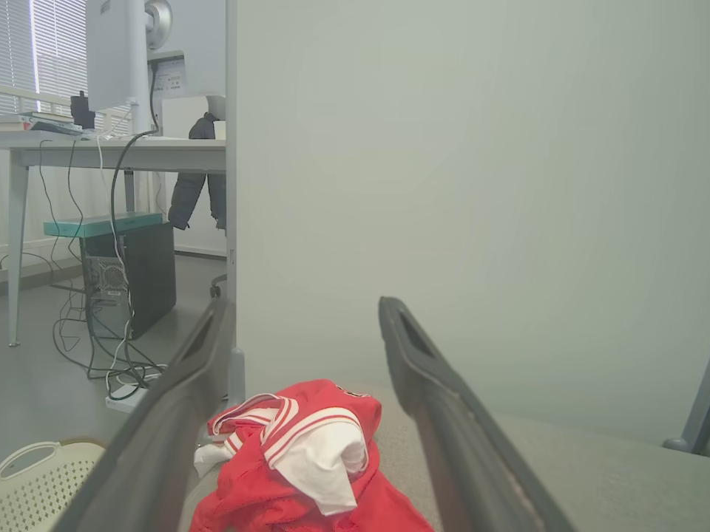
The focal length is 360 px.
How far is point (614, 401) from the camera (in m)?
0.684
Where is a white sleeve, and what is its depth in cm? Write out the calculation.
Location: (324, 457)
Endpoints: (306, 493), (362, 434)
Apparent span = √((362 − 306)² + (493 − 434)²) = 81 px
Real span ≈ 6.9 cm
Depth = focal length × real span / apparent span = 360 × 6.9 / 81 = 30.7 cm
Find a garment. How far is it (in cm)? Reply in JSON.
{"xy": [304, 482], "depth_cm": 30.6}
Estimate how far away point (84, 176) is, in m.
2.537
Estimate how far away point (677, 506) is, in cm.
33.6
